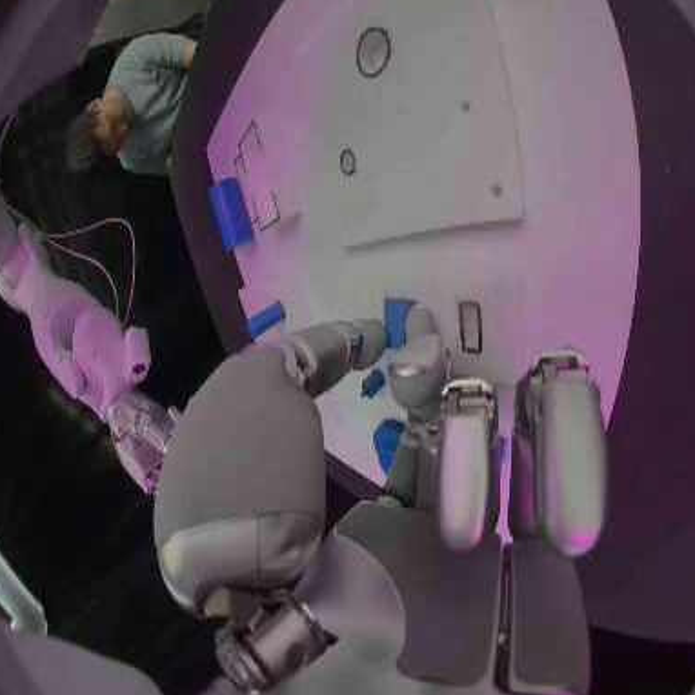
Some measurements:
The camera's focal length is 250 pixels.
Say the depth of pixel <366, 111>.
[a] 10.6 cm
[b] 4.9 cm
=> [a] 10.6 cm
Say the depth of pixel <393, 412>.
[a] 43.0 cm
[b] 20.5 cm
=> [b] 20.5 cm
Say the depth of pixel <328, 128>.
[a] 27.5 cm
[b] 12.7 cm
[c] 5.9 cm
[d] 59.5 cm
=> [b] 12.7 cm
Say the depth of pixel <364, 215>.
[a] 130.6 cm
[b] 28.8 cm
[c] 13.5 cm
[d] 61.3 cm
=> [c] 13.5 cm
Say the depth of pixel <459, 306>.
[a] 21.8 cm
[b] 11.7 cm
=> [b] 11.7 cm
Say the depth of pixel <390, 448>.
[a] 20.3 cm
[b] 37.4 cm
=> [a] 20.3 cm
